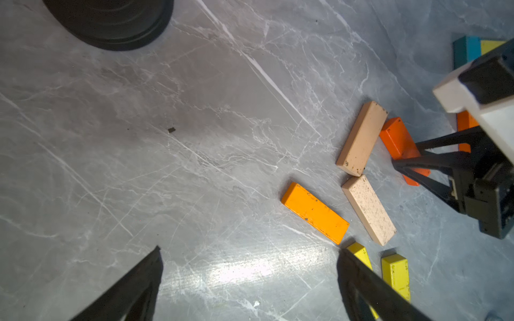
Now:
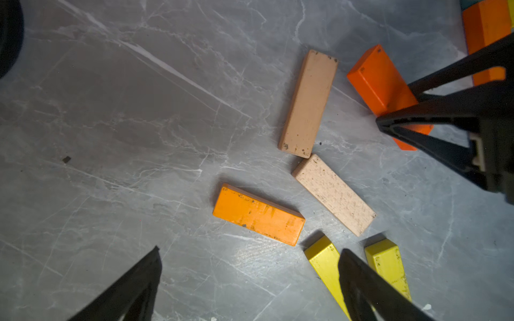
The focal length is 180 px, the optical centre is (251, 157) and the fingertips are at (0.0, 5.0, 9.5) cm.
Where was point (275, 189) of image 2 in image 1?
[328, 196]
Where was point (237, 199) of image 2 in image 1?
[306, 196]
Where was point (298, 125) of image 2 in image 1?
[357, 150]
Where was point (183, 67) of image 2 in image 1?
[282, 85]
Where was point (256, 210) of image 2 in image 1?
[317, 208]
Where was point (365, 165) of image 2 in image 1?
[390, 192]
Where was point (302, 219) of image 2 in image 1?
[347, 223]
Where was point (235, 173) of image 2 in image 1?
[302, 176]
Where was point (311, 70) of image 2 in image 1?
[371, 114]
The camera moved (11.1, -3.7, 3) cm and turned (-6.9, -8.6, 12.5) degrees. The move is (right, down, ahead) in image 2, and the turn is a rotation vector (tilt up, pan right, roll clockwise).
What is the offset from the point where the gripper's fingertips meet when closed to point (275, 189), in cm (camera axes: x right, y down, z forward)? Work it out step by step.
Same point in image 1: (328, 196)
Lens distortion: small
With the camera's turn undone = (328, 196) rotated by (6.9, 8.6, -12.5) degrees = (366, 154)
Disparity in x = 366 − 275 = 91 px
Pixels from centre = 366 − 251 = 115 px
Depth = (focal length × move right − pixels from centre × move ahead) / disparity = (180 × 11.1 − 115 × 3) / 91 = (1998 − 345) / 91 = 1653 / 91 = 18.2 cm
Right of the camera ≈ 2.5 cm
Down from the camera ≈ 3.0 cm
Offset = (right, down, depth) − fingertips = (2.5, 3.0, 18.2) − (0.0, 5.0, 9.5) = (2.5, -2.0, 8.7) cm
Is that point where the fingertips would close? no
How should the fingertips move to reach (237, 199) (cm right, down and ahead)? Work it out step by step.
Same point in image 1: (306, 196)
Lens distortion: small
With the camera's turn undone = (306, 196) rotated by (6.9, 8.6, -12.5) degrees = (341, 159)
Disparity in x = 341 − 237 = 104 px
Pixels from centre = 341 − 251 = 90 px
Depth = (focal length × move right − pixels from centre × move ahead) / disparity = (180 × 11.1 − 90 × 3) / 104 = (1998 − 270) / 104 = 1728 / 104 = 16.6 cm
Right of the camera ≈ -1.3 cm
Down from the camera ≈ 3.6 cm
Offset = (right, down, depth) − fingertips = (-1.3, 3.6, 16.6) − (0.0, 5.0, 9.5) = (-1.3, -1.4, 7.1) cm
Is that point where the fingertips would close? no
